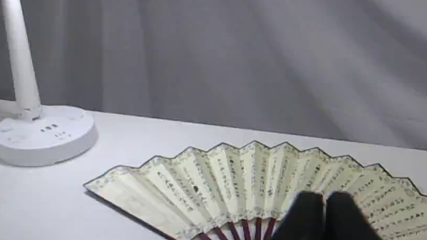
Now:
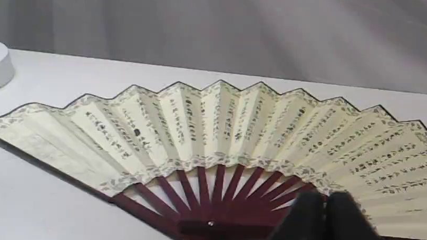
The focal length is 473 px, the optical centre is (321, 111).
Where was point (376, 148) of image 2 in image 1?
[373, 203]
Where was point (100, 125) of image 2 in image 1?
[169, 183]
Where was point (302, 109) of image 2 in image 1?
[318, 167]
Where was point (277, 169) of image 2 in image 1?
hidden
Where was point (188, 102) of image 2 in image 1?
[231, 161]
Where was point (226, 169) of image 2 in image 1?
[262, 221]
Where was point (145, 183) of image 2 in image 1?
[206, 232]
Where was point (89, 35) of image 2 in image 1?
[133, 71]
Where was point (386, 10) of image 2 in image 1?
[394, 50]
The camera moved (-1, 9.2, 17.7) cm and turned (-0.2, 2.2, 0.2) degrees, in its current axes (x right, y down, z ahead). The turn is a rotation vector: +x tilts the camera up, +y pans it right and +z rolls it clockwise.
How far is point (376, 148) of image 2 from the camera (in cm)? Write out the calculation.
In image 1: (373, 203)
Lens distortion: small
With the camera's turn undone = (373, 203) rotated by (0.2, -2.2, -0.2) degrees = (355, 201)
Shift in y = 201 - 148 = 53 px
Pixels from centre = 201 - 111 = 90 px
Depth = (focal length · move down - pixels from centre · move ahead) / shift = (473 · 9.2 - 90 · 17.7) / 53 = (4351.6 - 1593) / 53 = 2758.6 / 53 = 52.0 cm
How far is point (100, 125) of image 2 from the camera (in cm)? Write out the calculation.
In image 1: (169, 183)
Lens distortion: small
With the camera's turn undone = (169, 183) rotated by (0.2, -2.2, -0.2) degrees = (149, 183)
Shift in y = 183 - 125 = 58 px
Pixels from centre = 183 - 111 = 72 px
Depth = (focal length · move down - pixels from centre · move ahead) / shift = (473 · 9.2 - 72 · 17.7) / 58 = (4351.6 - 1274.4) / 58 = 3077.2 / 58 = 53.1 cm
